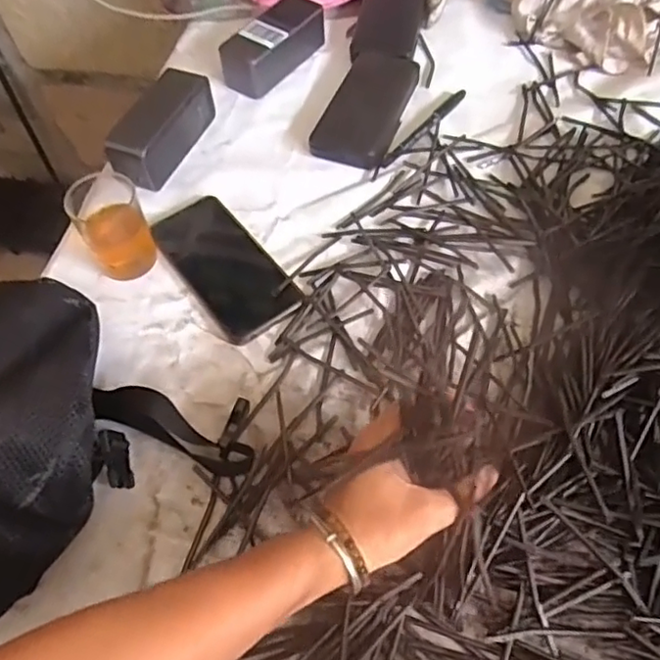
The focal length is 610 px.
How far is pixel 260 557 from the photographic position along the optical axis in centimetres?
32.5

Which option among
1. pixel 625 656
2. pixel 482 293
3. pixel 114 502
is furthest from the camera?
pixel 482 293

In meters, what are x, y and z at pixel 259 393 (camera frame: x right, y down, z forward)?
(-0.057, 0.051, 0.494)

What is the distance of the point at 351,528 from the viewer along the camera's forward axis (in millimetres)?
349

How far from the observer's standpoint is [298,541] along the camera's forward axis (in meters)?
0.339

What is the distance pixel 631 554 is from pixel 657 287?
0.206 metres

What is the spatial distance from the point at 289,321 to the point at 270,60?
0.331 meters

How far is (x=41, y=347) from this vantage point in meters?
0.439

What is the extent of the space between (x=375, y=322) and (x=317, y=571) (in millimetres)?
234

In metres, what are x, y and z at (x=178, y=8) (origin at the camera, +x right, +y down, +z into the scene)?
(-0.199, -0.424, 0.808)

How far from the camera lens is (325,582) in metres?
0.346

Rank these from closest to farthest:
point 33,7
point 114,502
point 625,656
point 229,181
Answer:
point 625,656 < point 114,502 < point 229,181 < point 33,7

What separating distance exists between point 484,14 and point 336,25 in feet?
0.599

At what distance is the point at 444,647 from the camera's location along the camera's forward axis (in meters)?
0.387

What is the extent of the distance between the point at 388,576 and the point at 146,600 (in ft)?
0.569

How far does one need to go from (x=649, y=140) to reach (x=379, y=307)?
1.128 feet

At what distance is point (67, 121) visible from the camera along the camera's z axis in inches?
51.23

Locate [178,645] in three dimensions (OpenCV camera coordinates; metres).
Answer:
(-0.071, 0.148, 0.288)

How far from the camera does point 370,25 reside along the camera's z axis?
0.728 meters

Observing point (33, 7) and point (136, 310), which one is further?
point (33, 7)

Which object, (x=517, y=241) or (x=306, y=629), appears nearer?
(x=306, y=629)

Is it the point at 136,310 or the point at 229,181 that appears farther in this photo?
the point at 229,181

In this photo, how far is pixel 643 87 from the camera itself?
0.648 m
